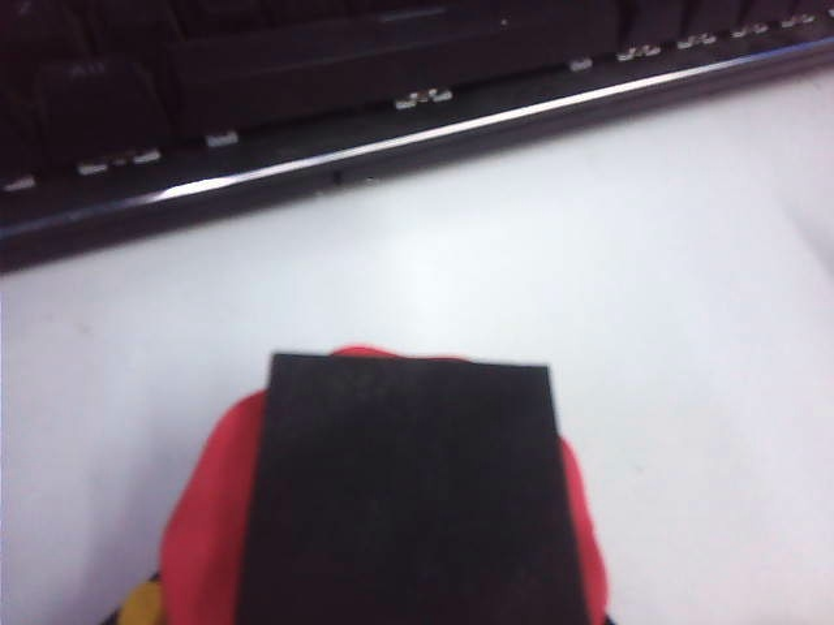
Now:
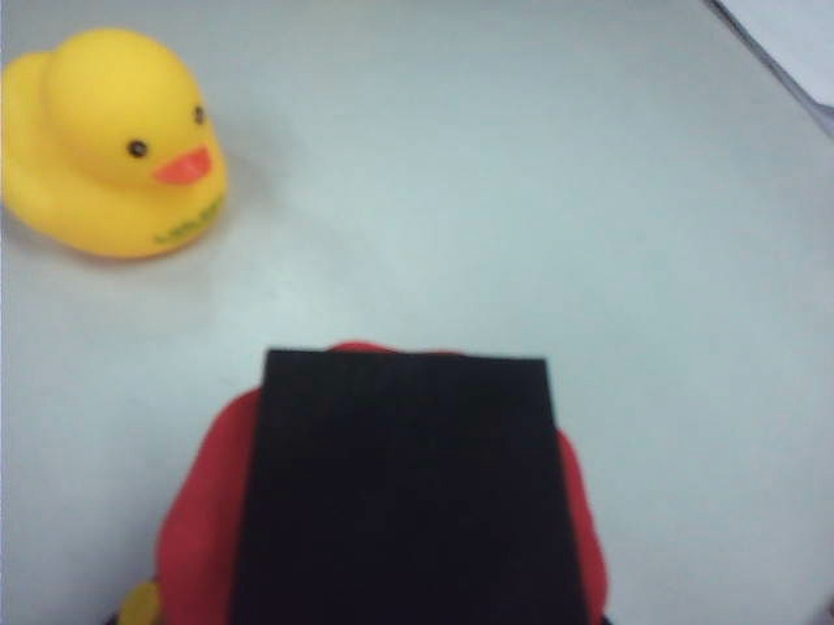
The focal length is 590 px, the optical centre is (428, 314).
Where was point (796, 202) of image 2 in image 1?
out of view
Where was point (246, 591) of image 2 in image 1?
on the gripper
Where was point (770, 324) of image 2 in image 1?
out of view
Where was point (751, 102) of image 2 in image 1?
out of view
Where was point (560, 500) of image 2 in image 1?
on the gripper
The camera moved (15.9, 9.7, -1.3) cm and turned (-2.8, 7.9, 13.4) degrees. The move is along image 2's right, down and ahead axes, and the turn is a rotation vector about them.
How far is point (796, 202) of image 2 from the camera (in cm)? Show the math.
Match in image 1: out of view, so can't triangulate
Depth by eye: about 18.1 cm
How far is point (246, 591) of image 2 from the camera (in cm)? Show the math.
Match in image 1: it moves with the camera, so can't triangulate
Depth by eye: about 5.5 cm
